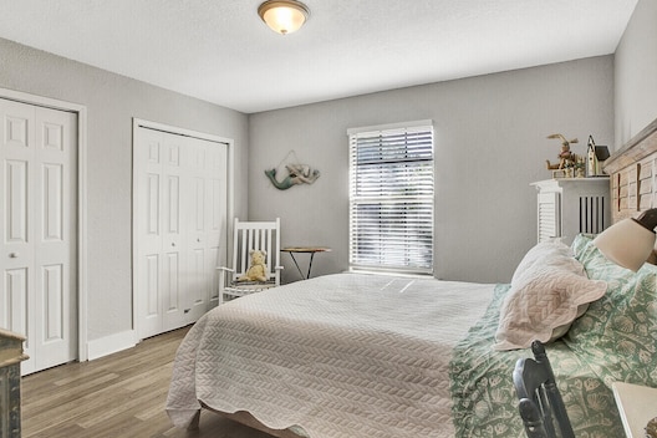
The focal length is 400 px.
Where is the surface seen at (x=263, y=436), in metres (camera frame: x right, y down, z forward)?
(-0.37, 1.24, 2.32)

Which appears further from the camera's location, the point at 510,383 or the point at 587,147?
the point at 587,147

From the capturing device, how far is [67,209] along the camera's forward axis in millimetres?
3388

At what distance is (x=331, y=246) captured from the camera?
4621 millimetres

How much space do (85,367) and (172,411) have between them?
1462 mm

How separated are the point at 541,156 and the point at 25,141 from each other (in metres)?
4.24

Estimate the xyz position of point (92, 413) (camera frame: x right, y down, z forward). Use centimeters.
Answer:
(-148, 122, 254)

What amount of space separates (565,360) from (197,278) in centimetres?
389

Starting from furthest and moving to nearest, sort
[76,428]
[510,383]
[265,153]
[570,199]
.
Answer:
[265,153] > [570,199] > [76,428] > [510,383]

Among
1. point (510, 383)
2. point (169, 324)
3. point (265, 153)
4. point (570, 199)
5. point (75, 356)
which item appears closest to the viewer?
point (510, 383)

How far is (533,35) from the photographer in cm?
291

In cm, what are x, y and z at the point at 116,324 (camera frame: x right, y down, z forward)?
(-195, 96, 370)

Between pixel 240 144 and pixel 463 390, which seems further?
pixel 240 144

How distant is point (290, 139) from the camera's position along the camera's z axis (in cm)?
488

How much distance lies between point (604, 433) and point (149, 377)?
2.93m

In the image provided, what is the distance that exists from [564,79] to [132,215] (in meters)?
4.06

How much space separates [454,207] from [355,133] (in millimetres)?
1345

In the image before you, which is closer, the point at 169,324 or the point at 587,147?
the point at 587,147

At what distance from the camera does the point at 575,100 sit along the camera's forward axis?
3.39 m

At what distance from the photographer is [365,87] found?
4.13 metres

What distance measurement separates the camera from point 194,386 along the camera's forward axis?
2.30 m

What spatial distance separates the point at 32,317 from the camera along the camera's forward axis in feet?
10.4

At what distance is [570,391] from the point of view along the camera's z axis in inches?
56.8
